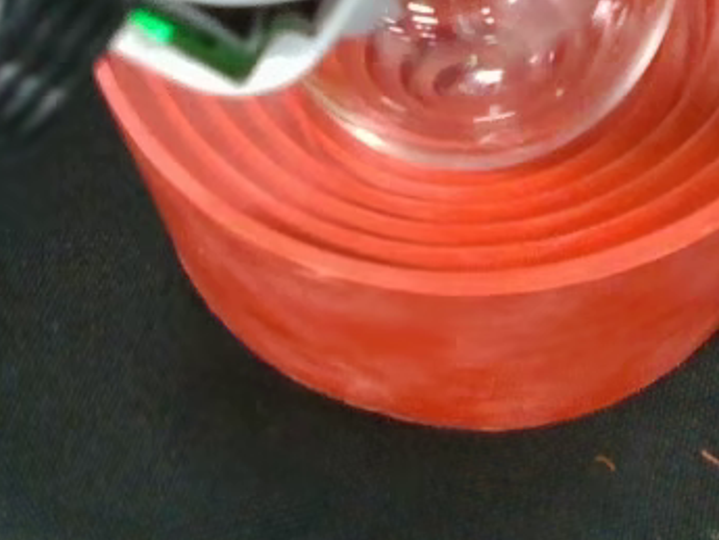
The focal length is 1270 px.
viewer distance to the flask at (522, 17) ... 15.2 cm
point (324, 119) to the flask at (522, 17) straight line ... 2.6 cm
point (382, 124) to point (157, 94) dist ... 2.8 cm
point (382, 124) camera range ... 15.6 cm
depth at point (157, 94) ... 14.5 cm
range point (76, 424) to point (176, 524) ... 2.1 cm
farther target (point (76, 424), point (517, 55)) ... point (76, 424)
